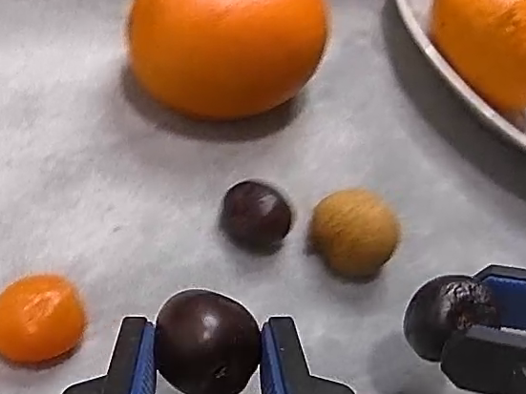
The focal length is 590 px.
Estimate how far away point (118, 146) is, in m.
0.207
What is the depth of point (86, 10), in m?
0.248
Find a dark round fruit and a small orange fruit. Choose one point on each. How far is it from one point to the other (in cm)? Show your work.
Dark round fruit: at (206, 335), depth ≈ 11.2 cm
Small orange fruit: at (227, 30), depth ≈ 18.5 cm
Offset in the image plane ≈ 7.9 cm
Depth offset = 18.5 − 11.2 = 7.3 cm
Total distance = √(offset in the image plane² + depth offset²) = √(7.9² + 7.3²) = 10.8 cm
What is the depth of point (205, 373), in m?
0.111
